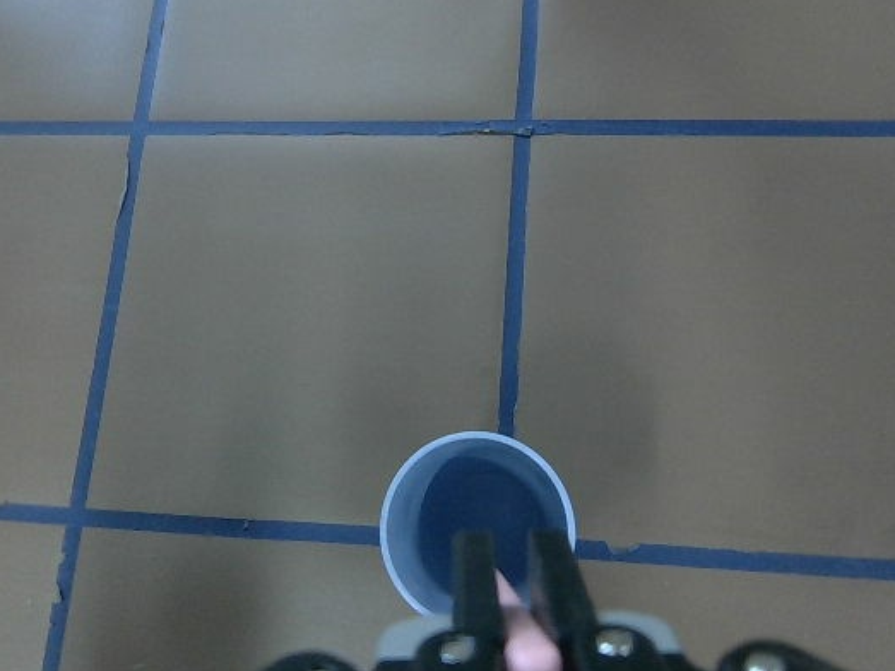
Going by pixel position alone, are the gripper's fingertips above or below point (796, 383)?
Below
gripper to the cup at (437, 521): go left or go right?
Left
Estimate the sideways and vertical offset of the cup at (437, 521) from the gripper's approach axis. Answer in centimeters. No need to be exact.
Left by 2 cm and down by 8 cm
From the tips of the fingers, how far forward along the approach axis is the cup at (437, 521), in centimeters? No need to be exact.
23 cm
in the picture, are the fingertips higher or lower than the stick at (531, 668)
Higher
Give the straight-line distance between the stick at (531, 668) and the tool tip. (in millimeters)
35 mm
